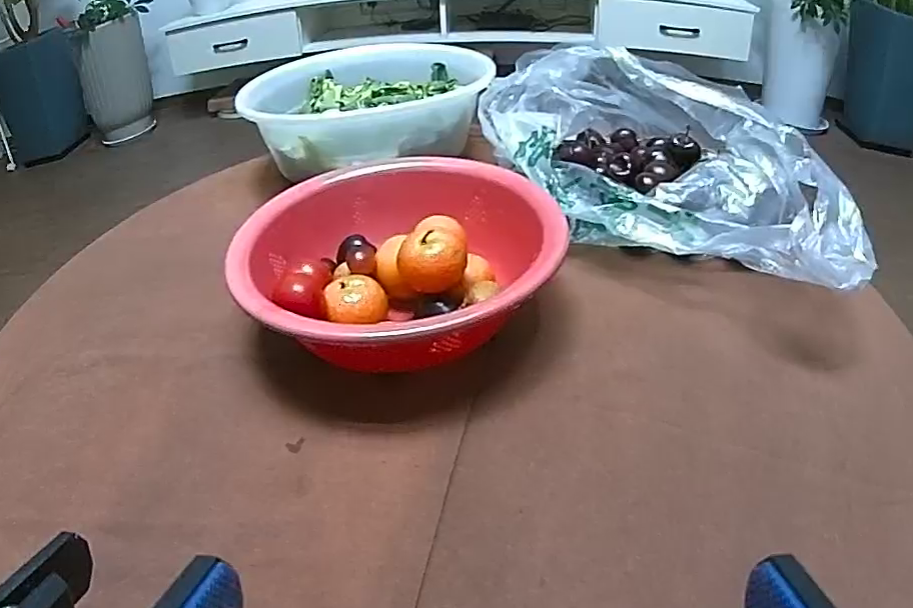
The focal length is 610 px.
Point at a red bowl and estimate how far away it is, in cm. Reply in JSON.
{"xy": [515, 226], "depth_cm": 37.2}
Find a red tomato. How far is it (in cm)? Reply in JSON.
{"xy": [297, 294], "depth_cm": 33.5}
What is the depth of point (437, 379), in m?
0.329
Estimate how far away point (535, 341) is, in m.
0.350
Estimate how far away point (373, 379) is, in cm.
33.0
